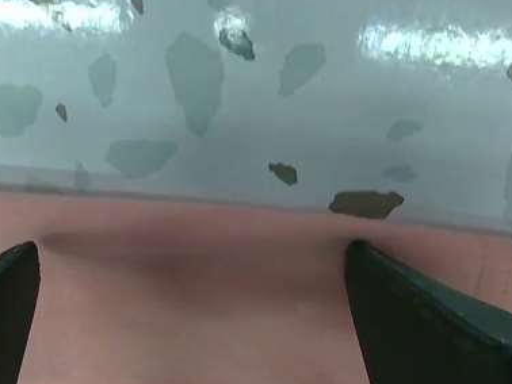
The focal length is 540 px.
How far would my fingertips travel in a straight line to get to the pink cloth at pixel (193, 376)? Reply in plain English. Right now, the pink cloth at pixel (193, 376) is 5 centimeters from the gripper tips.
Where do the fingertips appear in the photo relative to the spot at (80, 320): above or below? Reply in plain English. The fingertips appear above the spot at (80, 320) in the photo.
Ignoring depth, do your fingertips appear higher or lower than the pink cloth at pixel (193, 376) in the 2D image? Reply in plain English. In the 2D image, the fingertips appear higher than the pink cloth at pixel (193, 376).
